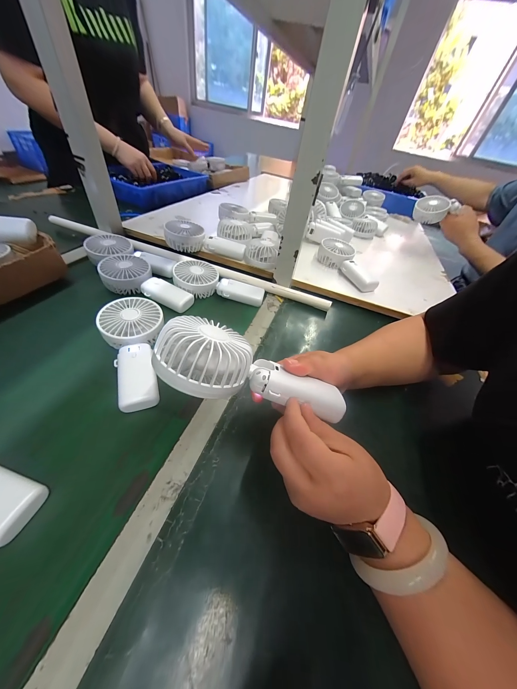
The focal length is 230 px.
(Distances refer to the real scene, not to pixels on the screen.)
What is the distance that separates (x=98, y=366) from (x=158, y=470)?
0.561 feet

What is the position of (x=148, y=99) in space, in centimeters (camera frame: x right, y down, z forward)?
(-39.7, -88.8, 82.7)

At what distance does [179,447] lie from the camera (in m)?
0.258

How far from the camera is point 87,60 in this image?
25.48 inches

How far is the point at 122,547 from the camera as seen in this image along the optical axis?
19.7 cm

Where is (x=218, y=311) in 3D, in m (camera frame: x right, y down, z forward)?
(-0.078, -0.064, 0.449)

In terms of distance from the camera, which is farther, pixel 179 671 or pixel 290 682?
pixel 290 682

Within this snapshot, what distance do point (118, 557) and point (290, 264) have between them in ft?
1.508

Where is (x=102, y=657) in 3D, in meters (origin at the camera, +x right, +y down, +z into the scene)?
(-0.106, 0.213, 0.156)

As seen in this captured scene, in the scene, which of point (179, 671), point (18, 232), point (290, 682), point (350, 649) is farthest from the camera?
point (18, 232)

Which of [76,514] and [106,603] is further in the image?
[76,514]

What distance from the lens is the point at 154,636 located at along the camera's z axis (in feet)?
0.541

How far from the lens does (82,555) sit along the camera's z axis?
0.192 meters

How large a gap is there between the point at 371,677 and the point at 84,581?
24.9 centimetres

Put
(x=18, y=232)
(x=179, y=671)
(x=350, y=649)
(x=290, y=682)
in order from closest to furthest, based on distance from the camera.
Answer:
1. (x=179, y=671)
2. (x=290, y=682)
3. (x=350, y=649)
4. (x=18, y=232)

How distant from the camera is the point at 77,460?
0.234 meters

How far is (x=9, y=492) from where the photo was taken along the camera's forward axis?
0.195 metres

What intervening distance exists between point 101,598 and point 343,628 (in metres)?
0.222

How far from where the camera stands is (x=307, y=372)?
0.227 m

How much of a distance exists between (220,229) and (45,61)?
350 mm

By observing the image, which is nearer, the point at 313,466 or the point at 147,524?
the point at 313,466

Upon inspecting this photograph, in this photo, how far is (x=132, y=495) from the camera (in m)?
0.227

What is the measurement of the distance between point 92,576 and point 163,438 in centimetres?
11.7
